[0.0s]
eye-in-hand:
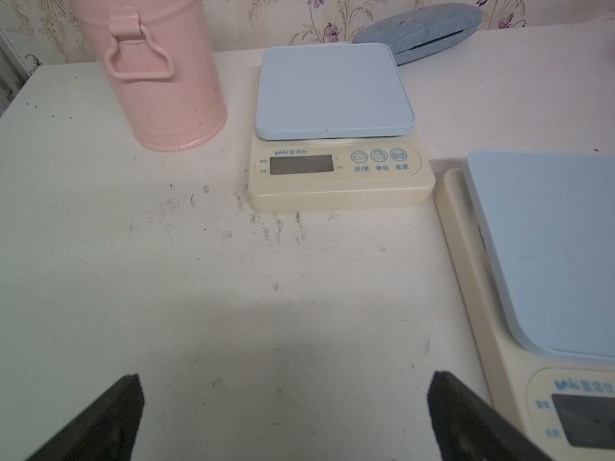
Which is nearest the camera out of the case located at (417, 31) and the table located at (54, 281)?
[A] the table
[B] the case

A

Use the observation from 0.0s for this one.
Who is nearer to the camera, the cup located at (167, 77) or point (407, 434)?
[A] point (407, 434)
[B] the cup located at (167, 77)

A

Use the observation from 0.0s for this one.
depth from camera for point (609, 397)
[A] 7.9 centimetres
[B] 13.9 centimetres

B

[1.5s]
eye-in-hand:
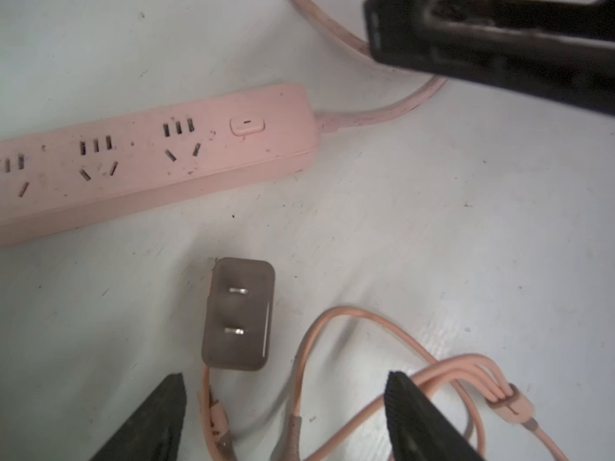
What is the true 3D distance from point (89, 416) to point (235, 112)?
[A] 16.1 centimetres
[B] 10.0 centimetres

A

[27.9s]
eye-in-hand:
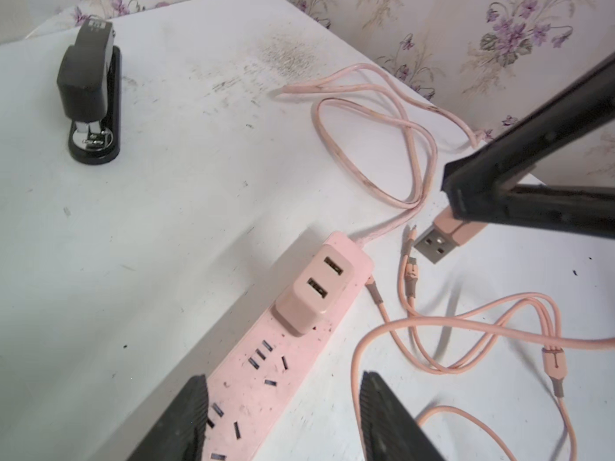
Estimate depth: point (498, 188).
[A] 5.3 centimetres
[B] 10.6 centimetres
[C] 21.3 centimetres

B

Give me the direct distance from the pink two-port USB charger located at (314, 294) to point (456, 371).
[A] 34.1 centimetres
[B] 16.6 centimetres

B

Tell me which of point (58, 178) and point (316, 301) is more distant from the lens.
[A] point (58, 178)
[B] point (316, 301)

A

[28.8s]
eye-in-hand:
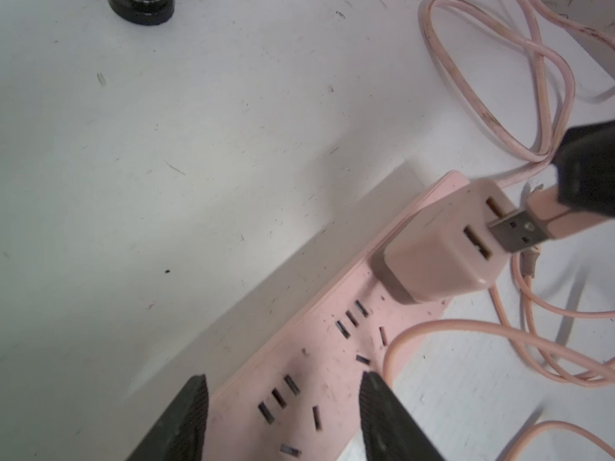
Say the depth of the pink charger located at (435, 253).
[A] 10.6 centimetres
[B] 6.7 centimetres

A

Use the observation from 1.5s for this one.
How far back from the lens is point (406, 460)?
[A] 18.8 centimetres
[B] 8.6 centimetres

B

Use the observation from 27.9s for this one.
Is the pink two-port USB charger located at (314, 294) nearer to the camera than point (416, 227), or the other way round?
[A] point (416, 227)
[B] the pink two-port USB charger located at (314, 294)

B

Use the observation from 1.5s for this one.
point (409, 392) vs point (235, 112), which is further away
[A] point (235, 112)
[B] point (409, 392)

A

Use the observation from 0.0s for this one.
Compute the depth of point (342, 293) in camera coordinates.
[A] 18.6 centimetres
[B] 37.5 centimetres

A

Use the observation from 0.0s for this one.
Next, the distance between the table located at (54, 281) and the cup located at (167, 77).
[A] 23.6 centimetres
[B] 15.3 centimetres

B

